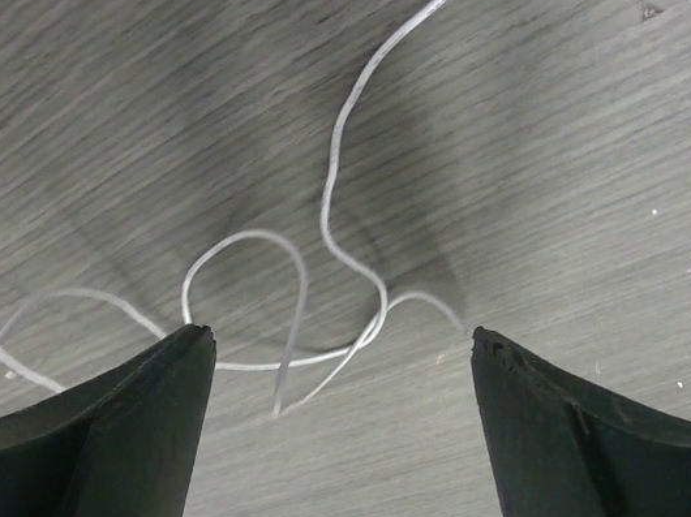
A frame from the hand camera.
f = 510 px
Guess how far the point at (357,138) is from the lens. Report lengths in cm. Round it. I'd say 12 centimeters.
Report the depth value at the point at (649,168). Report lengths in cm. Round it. Its depth is about 13 centimeters.
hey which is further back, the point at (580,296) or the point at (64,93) The more distant is the point at (580,296).
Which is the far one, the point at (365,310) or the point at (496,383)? I think the point at (365,310).
